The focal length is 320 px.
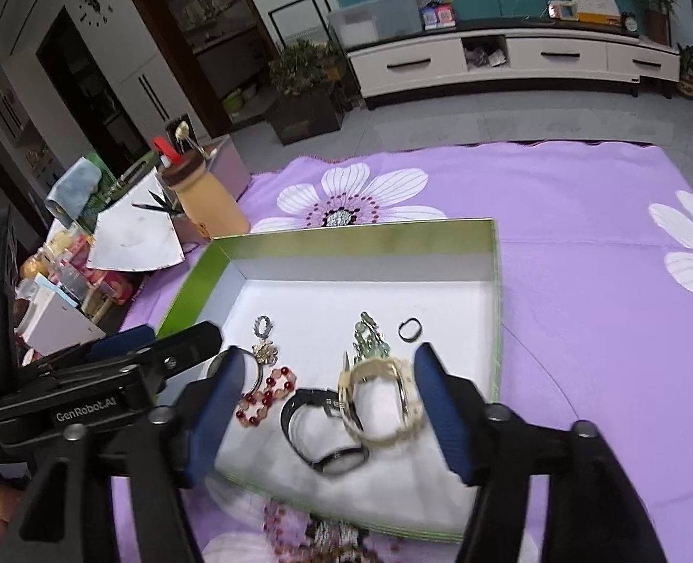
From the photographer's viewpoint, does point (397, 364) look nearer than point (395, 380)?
Yes

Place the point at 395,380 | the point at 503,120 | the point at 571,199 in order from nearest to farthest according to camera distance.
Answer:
the point at 395,380
the point at 571,199
the point at 503,120

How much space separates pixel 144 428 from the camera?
0.228 ft

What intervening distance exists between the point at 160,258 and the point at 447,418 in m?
0.45

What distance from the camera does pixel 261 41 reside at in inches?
117.04

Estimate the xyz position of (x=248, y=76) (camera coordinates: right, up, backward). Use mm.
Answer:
(-1068, 2270, -2943)

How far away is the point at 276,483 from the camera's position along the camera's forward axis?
0.21 m

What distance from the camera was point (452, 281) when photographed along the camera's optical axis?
27.9cm

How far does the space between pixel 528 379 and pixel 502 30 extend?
1.70m

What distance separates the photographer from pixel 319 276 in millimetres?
327

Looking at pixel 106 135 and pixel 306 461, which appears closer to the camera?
pixel 306 461

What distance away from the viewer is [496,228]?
0.21 meters

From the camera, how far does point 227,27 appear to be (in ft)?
9.37

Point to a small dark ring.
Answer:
(410, 329)

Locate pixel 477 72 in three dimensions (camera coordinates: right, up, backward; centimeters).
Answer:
(69.7, 107.0, -132.7)

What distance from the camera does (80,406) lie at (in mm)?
90

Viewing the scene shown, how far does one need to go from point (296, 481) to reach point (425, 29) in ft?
6.04

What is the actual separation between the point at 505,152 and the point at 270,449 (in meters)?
0.44
